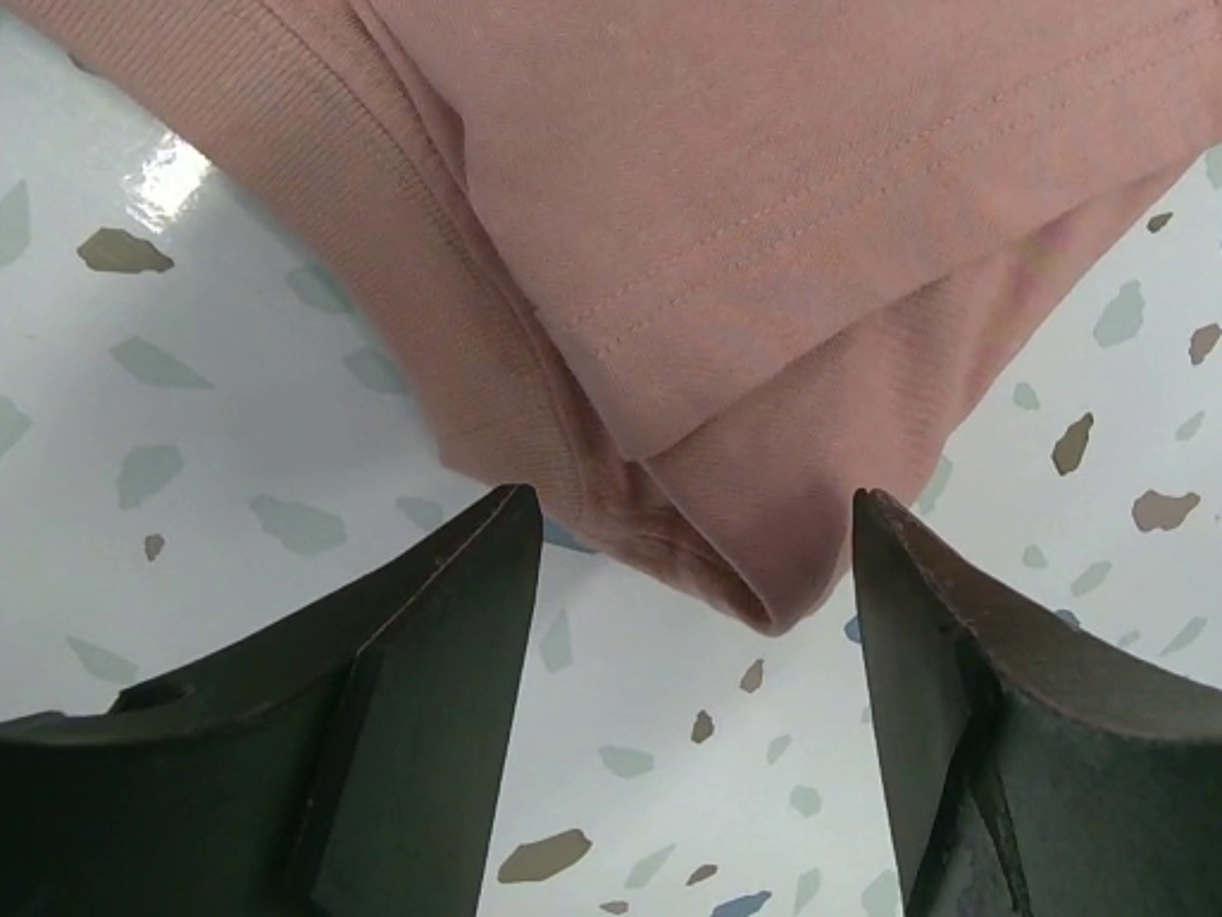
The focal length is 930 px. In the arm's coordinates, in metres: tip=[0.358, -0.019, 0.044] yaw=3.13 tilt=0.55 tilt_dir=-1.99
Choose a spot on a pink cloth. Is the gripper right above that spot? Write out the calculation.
Pink cloth: pixel (706, 108)
Spot straight below the gripper: (684, 485)
Gap right in the image ≈ 0.006 m
Gap up in the image ≈ 0.060 m
Image right, in the arm's axes = (cos(yaw), sin(yaw)) = (cos(3.13), sin(3.13)) = (-1.000, 0.012)
Image up, in the arm's axes = (-sin(yaw), cos(yaw)) = (-0.012, -1.000)
Move = gap right × image right + gap up × image up = 0.006 × (-1.000, 0.012) + 0.060 × (-0.012, -1.000) = (-0.007, -0.060) m
Target = tip + move = (0.358, -0.019) + (-0.007, -0.060) = (0.351, -0.079) m
Distance to move = √((-0.007)² + (-0.060)²) = 0.060 m
Lined up (within 0.02 m)? 0.060 ≥ 0.02, so no
